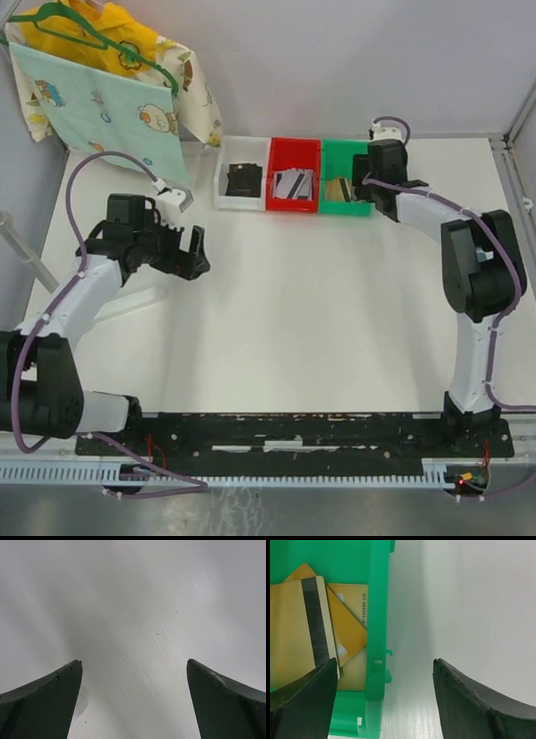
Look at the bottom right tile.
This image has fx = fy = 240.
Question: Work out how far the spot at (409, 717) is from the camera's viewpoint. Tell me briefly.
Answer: 204 mm from the camera.

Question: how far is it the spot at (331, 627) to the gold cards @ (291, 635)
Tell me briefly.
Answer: Straight line: 33 mm.

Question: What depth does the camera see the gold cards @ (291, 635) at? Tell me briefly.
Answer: Its depth is about 193 mm.

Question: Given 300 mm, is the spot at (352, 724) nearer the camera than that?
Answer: yes

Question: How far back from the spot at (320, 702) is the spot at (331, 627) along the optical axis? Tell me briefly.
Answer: Depth difference is 86 mm.

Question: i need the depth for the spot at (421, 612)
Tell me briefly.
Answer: It's about 209 mm away.

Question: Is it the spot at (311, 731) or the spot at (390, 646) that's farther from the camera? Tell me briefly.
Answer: I'd go with the spot at (390, 646).

